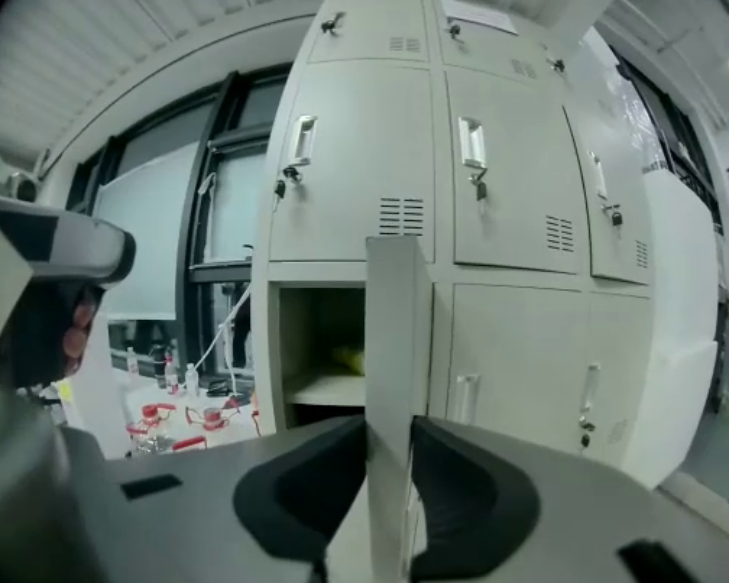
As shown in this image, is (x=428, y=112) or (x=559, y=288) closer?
(x=559, y=288)

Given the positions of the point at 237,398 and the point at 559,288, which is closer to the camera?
the point at 559,288

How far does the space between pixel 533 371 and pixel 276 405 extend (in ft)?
1.489

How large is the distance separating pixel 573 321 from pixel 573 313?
1.6cm

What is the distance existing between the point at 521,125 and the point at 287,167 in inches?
17.57

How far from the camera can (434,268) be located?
0.319 m

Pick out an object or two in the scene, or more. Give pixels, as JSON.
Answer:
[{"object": "door panel", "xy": [397, 360]}]

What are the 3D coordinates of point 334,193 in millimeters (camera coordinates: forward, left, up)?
(337, 49, 156)

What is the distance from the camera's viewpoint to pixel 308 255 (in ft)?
1.105

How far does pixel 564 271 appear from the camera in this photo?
0.297 m

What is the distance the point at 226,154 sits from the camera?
121.8 centimetres

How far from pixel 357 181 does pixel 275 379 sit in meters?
0.354

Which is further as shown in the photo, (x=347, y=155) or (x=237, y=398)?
(x=237, y=398)

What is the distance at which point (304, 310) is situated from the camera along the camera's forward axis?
54.6 cm

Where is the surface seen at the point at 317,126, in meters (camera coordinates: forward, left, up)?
(0.347, 0.089, 0.294)

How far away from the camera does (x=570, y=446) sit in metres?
0.285

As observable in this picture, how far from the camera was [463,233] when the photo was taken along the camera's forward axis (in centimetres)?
31.5

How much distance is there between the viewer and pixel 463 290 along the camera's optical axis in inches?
12.34
